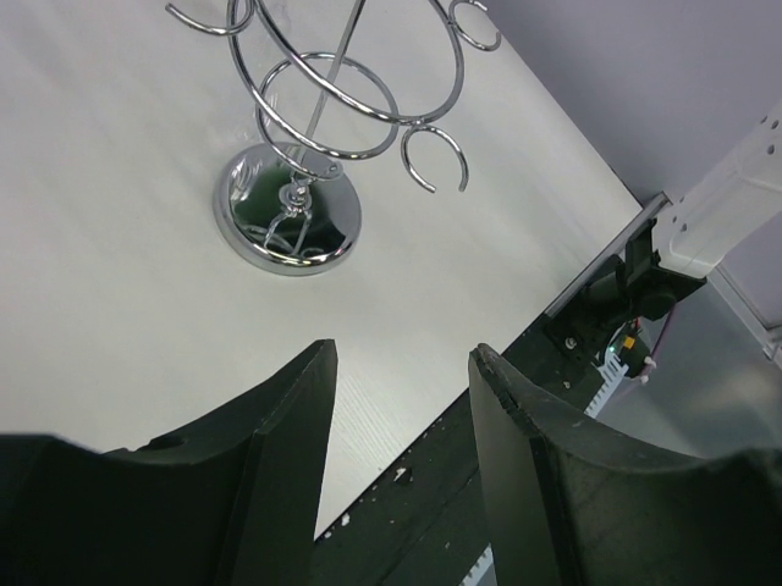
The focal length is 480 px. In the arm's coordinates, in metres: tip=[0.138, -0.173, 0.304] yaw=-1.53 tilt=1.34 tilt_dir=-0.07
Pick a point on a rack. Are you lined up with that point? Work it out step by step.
Rack: pixel (286, 198)
Spot straight below the gripper: (256, 457)
Gap right in the picture ≈ -0.005 m (as if seen from straight overhead; perspective puts the point's pixel right of the landing spot)
Gap up in the picture ≈ 0.241 m
Picture right, in the arm's axes = (cos(yaw), sin(yaw)) = (cos(-1.53), sin(-1.53)) = (0.041, -0.999)
Picture up, in the arm's axes = (-sin(yaw), cos(yaw)) = (0.999, 0.041)
Move = gap right × picture right + gap up × picture up = -0.005 × (0.041, -0.999) + 0.241 × (0.999, 0.041) = (0.241, 0.015) m
Goal = tip + move = (0.138, -0.173) + (0.241, 0.015) = (0.379, -0.158) m
Length of the move = √(0.241² + 0.015²) = 0.241 m
Lined up (within 0.02 m)? 0.241 ≥ 0.02, so no
